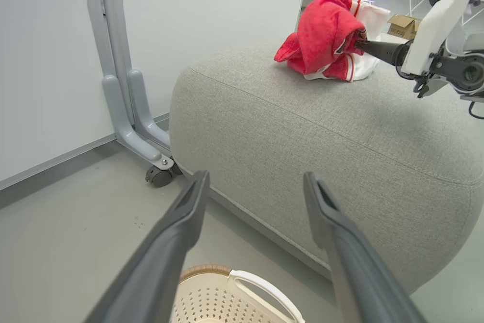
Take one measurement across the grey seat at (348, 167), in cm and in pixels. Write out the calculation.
Physical size ≈ 52.6 cm
Opposite edges: (169, 125), (483, 200)
Size in pixels = sqrt((483 - 169)^2 + (200 - 125)^2) = 323 px
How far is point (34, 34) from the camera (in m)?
0.422
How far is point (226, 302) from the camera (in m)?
0.366
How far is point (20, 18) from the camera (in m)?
0.394
